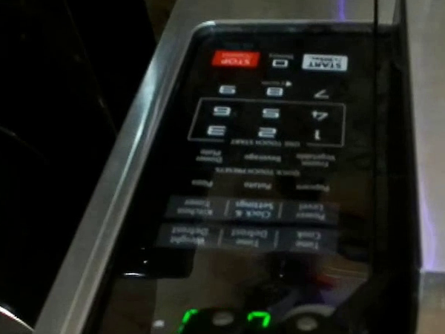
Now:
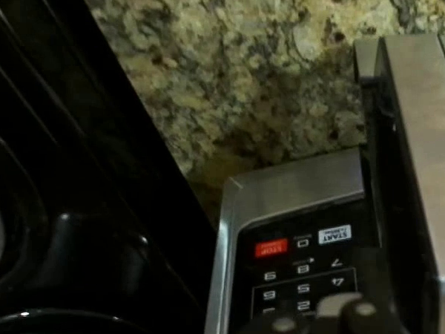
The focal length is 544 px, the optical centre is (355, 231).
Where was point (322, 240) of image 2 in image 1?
[307, 66]
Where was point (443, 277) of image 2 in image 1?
moved
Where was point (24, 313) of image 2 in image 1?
out of view
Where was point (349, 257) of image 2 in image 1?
[339, 91]
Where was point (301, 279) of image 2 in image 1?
[270, 102]
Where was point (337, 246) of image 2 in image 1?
[325, 76]
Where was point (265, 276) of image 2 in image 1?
[220, 88]
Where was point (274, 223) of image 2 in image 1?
[245, 33]
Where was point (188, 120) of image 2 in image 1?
out of view
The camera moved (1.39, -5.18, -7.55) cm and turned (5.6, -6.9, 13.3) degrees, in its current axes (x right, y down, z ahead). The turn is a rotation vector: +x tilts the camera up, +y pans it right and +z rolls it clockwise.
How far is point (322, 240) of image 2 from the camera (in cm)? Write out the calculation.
Match in image 1: (307, 66)
Lens distortion: small
With the camera's turn undone = (307, 66) rotated by (-5.6, 6.9, -13.3) degrees = (343, 131)
Parallax in y = 131 - 240 = -109 px
Pixels from centre = 131 - 231 = -100 px
Depth = (focal length * move down - pixels from centre * move ahead) / parallax = (544 * (-5.18) - (-100) * (-7.55)) / (-109) = (-2817.92 - 755) / (-109) = -3572.92 / (-109) = 32.8 cm
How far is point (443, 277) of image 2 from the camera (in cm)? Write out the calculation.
Match in image 1: it moved, so can't triangulate
Depth by eye ≈ 14.7 cm
